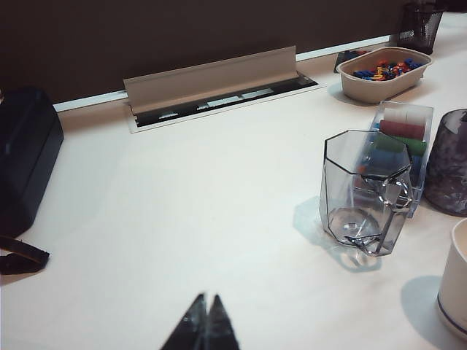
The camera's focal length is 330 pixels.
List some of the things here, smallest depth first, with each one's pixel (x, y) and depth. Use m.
1. thread spool: [380, 159], 0.338 m
2. black strap: [24, 257], 0.358 m
3. dark translucent cup: [446, 179], 0.366 m
4. black case: [31, 137], 0.449 m
5. thread spool: [388, 127], 0.465 m
6. clear plastic box: [405, 113], 0.489 m
7. black mesh pen holder: [419, 25], 0.749 m

